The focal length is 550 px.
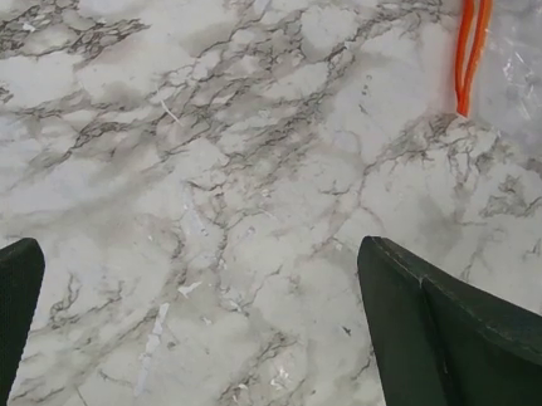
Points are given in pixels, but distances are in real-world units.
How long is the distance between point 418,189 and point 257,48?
0.19m

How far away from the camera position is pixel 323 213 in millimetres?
446

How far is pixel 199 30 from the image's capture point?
0.44 meters

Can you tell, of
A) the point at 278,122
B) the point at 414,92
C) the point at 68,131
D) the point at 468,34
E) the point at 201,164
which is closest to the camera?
the point at 68,131

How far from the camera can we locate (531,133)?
0.58 meters

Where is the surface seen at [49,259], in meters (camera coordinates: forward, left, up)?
(0.346, 0.145, -0.037)

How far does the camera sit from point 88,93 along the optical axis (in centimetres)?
38.7

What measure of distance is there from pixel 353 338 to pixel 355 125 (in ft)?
0.60

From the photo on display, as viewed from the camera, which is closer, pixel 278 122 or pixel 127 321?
pixel 127 321

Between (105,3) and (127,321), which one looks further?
(105,3)

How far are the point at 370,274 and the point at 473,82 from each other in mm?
481

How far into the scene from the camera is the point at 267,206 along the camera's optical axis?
425 mm

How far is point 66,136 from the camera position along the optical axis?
1.218 ft

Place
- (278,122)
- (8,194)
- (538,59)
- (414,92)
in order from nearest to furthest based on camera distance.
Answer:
(8,194)
(278,122)
(414,92)
(538,59)

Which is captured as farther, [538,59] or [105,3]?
[538,59]

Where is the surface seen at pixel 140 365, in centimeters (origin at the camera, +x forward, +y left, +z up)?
(35.3, 8.6, -10.5)

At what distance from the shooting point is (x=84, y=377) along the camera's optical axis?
13.25 inches

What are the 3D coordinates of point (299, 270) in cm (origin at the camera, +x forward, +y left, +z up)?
(42.2, -2.1, -5.1)

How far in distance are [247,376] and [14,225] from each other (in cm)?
18.7

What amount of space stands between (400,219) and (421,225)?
0.073 feet

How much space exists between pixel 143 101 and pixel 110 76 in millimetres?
31

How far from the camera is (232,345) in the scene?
15.11 inches

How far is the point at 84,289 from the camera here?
0.35 meters
